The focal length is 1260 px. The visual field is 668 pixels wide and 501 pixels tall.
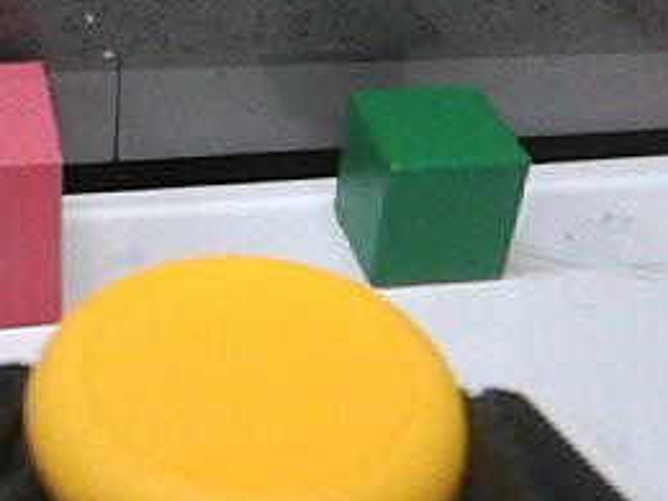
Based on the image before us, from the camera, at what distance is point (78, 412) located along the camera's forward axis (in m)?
0.101

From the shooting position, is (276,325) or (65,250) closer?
(276,325)

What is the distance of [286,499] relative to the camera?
0.095 m

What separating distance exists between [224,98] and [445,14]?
84 mm

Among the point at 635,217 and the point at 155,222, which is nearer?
the point at 155,222

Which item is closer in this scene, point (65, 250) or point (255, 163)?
point (65, 250)

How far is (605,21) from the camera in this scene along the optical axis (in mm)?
467

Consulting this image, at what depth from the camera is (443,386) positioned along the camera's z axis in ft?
0.362

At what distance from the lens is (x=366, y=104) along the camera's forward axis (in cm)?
42.8

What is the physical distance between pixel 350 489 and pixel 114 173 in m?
0.371

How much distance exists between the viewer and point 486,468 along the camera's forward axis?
10.5cm

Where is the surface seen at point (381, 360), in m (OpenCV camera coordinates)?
(0.004, 0.010, 0.111)

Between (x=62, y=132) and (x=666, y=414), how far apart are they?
0.725ft

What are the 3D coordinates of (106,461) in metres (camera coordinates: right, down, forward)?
(-0.018, 0.016, 0.097)

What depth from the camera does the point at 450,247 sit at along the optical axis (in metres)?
0.423

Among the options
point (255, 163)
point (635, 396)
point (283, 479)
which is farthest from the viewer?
point (255, 163)

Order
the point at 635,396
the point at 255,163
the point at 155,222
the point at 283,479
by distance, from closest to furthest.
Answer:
the point at 283,479 < the point at 635,396 < the point at 155,222 < the point at 255,163

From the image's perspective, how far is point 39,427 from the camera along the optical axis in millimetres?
102

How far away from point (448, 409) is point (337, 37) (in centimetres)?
34.3

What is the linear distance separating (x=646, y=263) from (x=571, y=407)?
8.9 cm

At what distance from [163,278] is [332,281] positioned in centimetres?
1.6

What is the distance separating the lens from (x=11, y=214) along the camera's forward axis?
362mm

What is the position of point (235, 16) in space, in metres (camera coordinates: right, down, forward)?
(-0.034, -0.079, 0.423)
